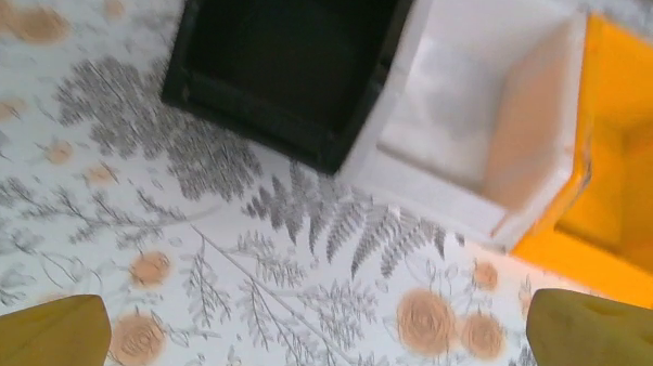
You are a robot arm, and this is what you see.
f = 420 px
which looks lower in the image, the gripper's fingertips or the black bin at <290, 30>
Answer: the gripper's fingertips
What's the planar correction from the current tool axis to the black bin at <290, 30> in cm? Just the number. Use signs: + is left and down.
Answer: 2, -2
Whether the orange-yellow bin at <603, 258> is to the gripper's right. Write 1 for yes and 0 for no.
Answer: 1
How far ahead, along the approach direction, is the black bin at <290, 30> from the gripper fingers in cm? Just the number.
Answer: 28
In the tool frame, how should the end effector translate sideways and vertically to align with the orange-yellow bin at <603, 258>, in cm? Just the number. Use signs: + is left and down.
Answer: -18, 10
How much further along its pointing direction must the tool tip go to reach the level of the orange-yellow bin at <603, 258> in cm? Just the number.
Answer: 14
